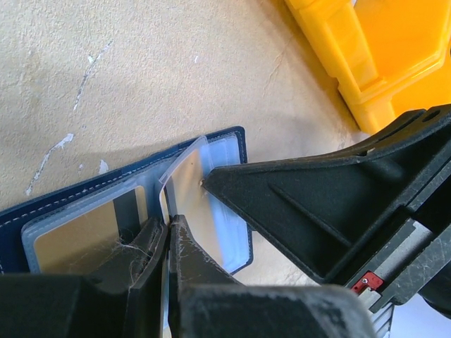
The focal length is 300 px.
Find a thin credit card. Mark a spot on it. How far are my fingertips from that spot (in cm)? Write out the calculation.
Where the fingertips would meet: pixel (169, 223), depth: about 14.8 cm
Thin credit card: pixel (75, 246), depth: about 13.0 cm
Ahead = object depth - fingertip depth = 13.0 - 14.8 = -1.8 cm
Right of the fingertips: about -4.0 cm
Down from the fingertips: about 0.7 cm
Distance = sqrt(ahead^2 + right^2 + down^2) = sqrt((-1.8)^2 + (-4.0)^2 + 0.7^2) = 4.4 cm
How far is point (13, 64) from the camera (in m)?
0.11
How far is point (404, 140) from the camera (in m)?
0.13
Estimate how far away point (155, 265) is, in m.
0.09
